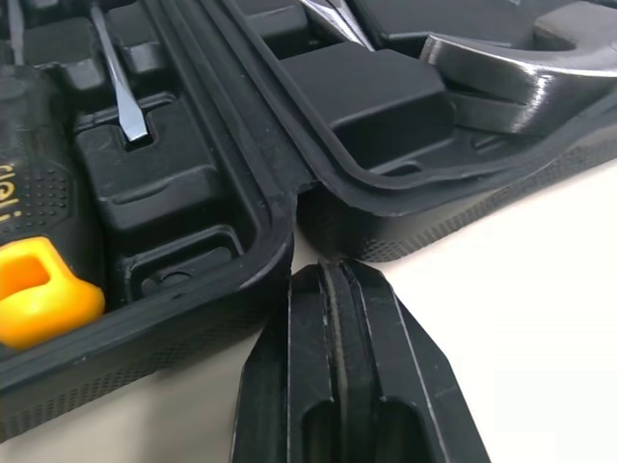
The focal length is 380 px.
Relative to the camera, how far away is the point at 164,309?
0.210 feet

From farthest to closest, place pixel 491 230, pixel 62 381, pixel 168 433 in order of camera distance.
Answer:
pixel 491 230 > pixel 168 433 > pixel 62 381

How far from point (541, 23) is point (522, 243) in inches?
2.97

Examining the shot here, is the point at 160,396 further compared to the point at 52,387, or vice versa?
the point at 160,396

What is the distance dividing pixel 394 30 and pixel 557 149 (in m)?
0.064

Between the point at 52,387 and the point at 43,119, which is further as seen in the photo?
the point at 43,119

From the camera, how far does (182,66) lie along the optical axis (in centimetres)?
11.4

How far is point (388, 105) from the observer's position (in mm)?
103

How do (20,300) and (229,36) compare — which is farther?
(229,36)

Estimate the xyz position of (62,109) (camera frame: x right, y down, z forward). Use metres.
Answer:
(-0.073, -0.037, 0.110)

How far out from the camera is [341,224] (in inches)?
3.49

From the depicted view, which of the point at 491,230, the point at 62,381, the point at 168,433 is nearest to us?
the point at 62,381

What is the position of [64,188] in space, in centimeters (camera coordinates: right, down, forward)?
(-5.8, -1.1, 8.8)

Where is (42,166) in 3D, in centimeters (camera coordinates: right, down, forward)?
(-6.4, -1.6, 8.9)

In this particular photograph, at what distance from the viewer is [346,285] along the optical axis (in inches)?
2.88

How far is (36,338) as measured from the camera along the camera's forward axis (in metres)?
0.066

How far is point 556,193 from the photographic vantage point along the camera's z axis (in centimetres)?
11.7

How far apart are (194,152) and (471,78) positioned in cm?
8.6

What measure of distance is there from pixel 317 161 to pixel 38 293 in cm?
6.0

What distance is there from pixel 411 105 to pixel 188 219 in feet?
0.223

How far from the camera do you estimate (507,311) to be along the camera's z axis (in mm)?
99

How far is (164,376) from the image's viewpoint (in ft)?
0.302
